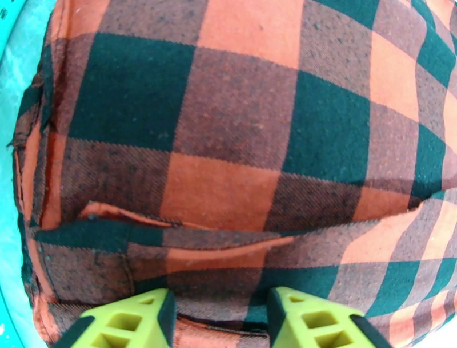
In the plane normal to the approach direction, the tool must move to align with the plaid cloth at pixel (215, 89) by 0.5 cm to the left and 7.5 cm up.
The along-axis distance from the fingertips to the plaid cloth works out to 2.9 cm.
